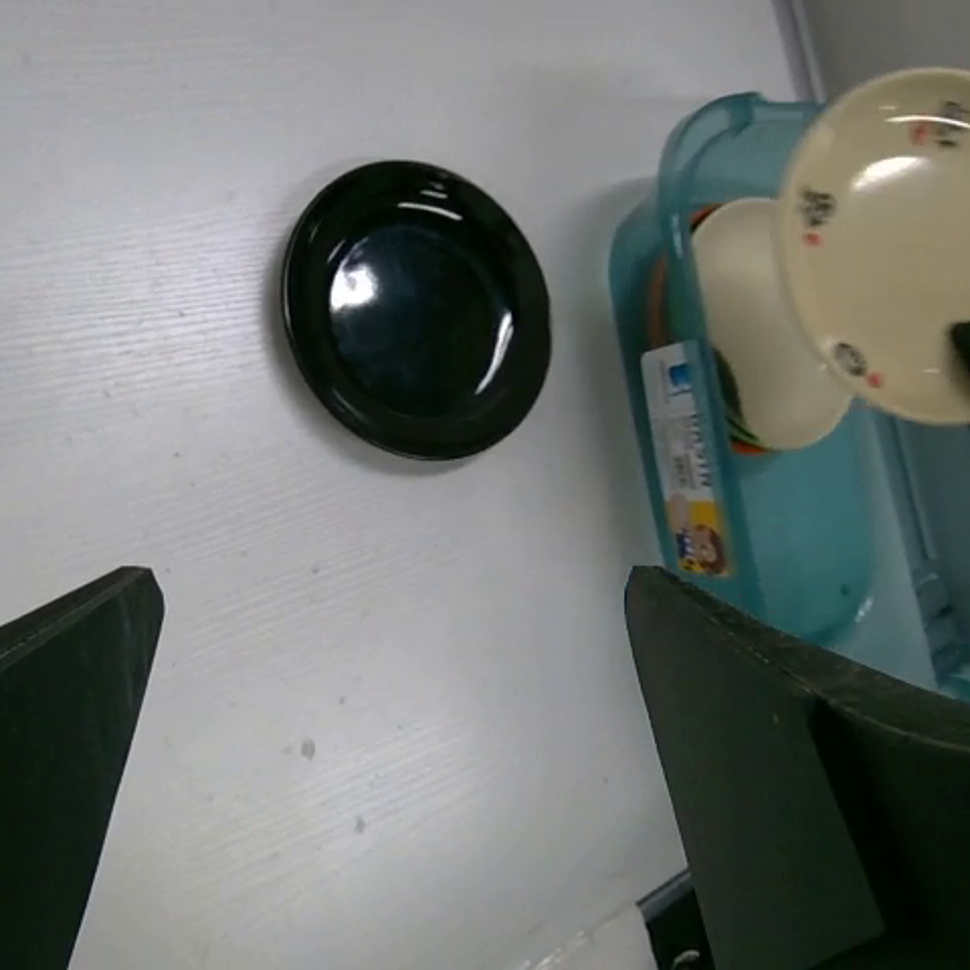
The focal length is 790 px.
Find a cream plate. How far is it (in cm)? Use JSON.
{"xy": [920, 203], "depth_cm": 34.3}
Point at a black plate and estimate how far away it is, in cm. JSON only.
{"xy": [417, 298], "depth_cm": 39.8}
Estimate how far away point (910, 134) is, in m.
0.338
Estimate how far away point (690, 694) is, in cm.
11.8
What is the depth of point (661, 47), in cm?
49.6
